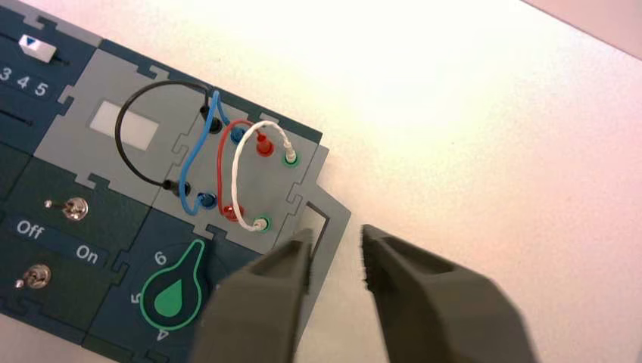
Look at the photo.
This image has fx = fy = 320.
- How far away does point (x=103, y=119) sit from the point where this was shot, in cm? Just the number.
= 25.7
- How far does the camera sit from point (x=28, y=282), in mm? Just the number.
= 236
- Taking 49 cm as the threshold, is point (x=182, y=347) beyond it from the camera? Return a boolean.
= false
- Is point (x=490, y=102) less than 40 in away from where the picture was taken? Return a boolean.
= true
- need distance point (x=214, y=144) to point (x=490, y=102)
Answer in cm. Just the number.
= 32.4
